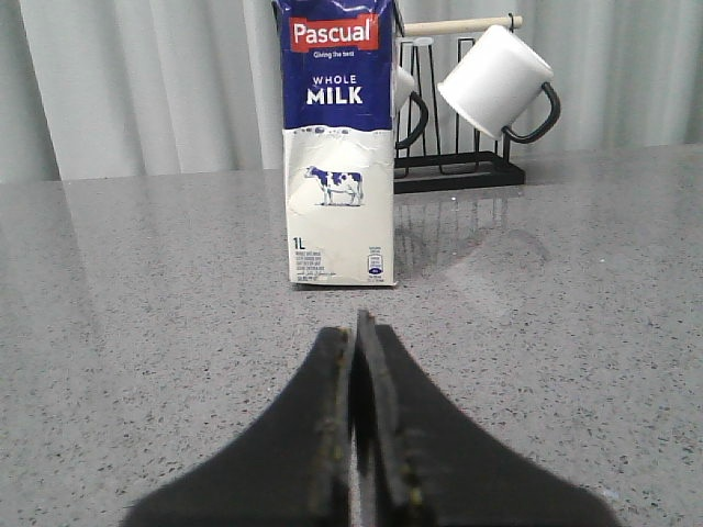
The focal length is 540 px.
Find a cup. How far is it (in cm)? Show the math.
Position in the image: (501, 76)
Opposite edges: (465, 55), (548, 129)
Apparent size = sqrt((548 - 465)^2 + (129 - 55)^2) = 111 px
Physical size: about 11.7 cm
Distance from the camera = focal length * physical size / apparent size = 540 * 11.7 / 111 = 56.9 cm
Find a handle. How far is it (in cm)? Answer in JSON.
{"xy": [555, 112], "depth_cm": 56.0}
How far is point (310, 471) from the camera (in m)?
0.064
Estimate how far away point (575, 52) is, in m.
0.751
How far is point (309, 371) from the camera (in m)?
0.096
